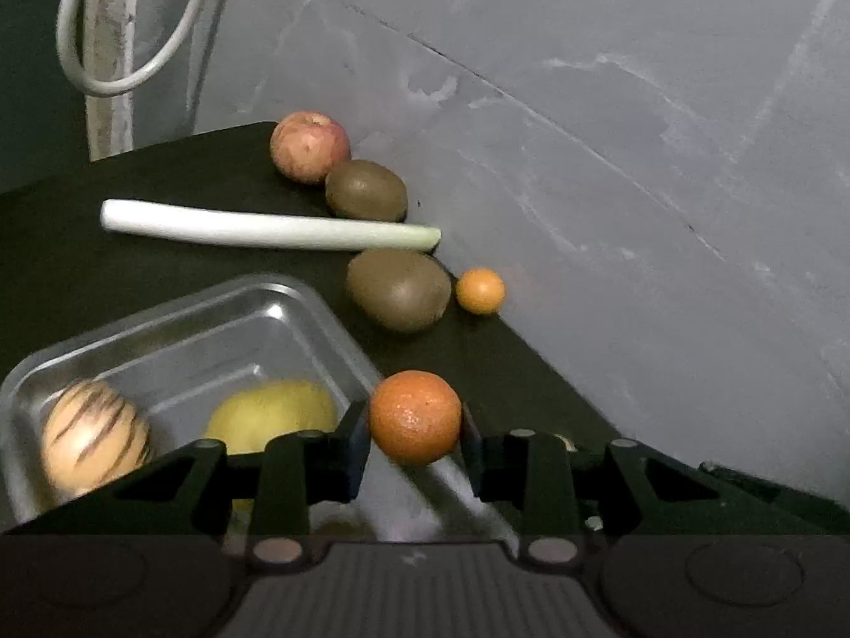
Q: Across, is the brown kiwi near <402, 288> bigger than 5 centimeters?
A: Yes
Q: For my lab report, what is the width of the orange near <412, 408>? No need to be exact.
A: 3 centimeters, roughly.
